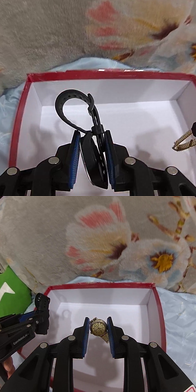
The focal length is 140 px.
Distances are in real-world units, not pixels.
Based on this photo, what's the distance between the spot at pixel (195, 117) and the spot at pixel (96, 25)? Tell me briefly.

10.4 in

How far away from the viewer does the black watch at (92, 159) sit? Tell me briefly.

Looks like 4.0 in.

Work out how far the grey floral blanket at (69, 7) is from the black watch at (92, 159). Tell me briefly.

~7.5 in

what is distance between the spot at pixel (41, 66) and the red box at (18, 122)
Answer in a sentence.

I'd say 5.4 in.

